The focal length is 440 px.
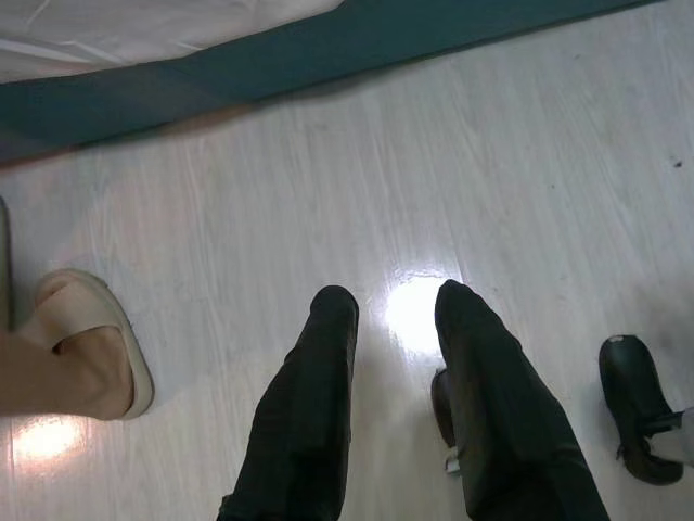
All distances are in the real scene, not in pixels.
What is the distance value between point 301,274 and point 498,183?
0.345 m

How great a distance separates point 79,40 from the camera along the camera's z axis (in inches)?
20.80

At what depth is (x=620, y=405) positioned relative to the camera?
611 millimetres

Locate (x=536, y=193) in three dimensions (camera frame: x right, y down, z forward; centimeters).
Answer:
(29.2, -10.4, 69.1)

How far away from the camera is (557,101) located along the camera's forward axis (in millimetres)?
712

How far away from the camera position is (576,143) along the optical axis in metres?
0.698

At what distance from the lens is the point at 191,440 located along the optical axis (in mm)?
675

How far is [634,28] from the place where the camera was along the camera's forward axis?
0.717 m

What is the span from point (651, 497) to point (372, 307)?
0.457m

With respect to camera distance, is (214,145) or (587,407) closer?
(587,407)

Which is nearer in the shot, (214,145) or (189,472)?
(189,472)

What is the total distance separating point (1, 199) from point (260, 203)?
48.4 centimetres

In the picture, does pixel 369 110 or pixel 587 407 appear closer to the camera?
pixel 587 407

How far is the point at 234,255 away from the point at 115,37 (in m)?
0.343

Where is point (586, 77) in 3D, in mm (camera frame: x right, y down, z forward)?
(383, -297, 714)

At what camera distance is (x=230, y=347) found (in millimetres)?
698

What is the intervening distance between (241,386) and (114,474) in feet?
0.774

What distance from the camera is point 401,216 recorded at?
2.329 feet

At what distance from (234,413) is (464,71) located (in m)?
0.667

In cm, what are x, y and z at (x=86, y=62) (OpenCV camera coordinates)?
(-33.7, -25.2, 55.9)

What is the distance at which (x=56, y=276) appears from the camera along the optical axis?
723mm
